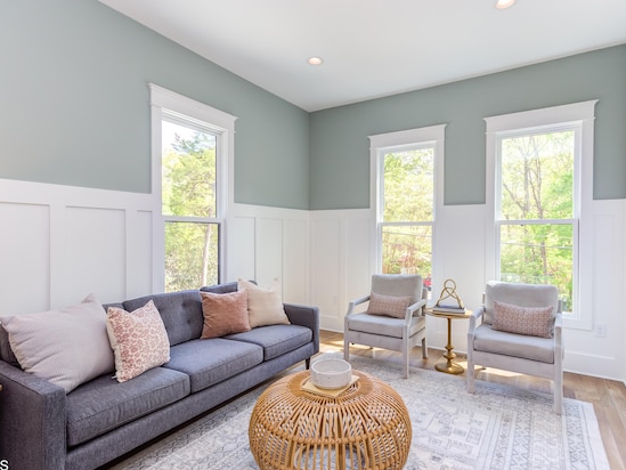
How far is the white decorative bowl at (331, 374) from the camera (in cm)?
198.4
